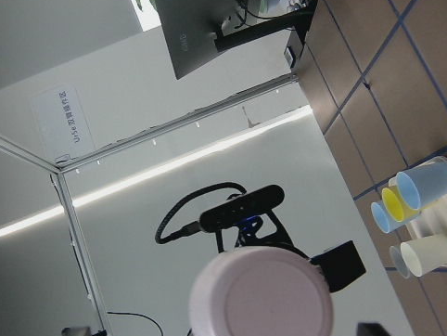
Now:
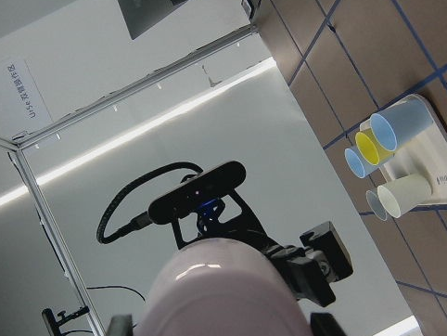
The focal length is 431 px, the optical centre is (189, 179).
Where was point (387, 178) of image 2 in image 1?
[412, 236]
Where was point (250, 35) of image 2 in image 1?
[290, 84]
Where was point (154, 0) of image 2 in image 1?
[200, 45]
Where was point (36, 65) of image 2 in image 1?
[85, 93]
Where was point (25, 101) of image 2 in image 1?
[71, 126]
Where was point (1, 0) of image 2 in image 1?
[60, 32]
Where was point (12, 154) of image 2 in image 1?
[54, 176]
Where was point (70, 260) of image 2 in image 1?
[95, 282]
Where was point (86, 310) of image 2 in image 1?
[104, 334]
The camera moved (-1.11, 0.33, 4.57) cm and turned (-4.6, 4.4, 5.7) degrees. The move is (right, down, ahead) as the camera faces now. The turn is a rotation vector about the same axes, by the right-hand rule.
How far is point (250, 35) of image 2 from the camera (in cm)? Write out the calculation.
Same point in image 1: (290, 84)
Lens distortion: small
Without the rotation = (290, 84) rotated by (4.6, -4.4, -5.7) degrees = (246, 41)
Shift in y = 41 - 35 = 6 px, too small to triangulate
Estimated depth ≈ 149.9 cm
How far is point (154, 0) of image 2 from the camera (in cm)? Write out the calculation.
Same point in image 1: (200, 45)
Lens distortion: small
Without the rotation = (200, 45) rotated by (4.6, -4.4, -5.7) degrees = (151, 7)
Shift in y = 7 - 0 = 7 px, too small to triangulate
Estimated depth ≈ 128.3 cm
